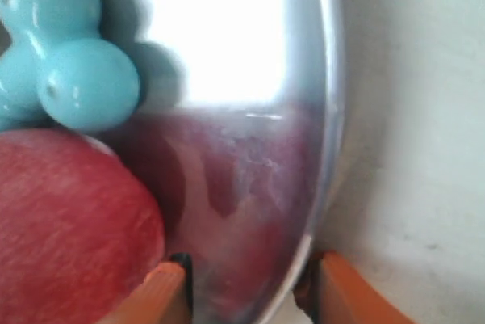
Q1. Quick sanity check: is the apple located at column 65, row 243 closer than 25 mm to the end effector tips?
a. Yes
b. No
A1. b. No

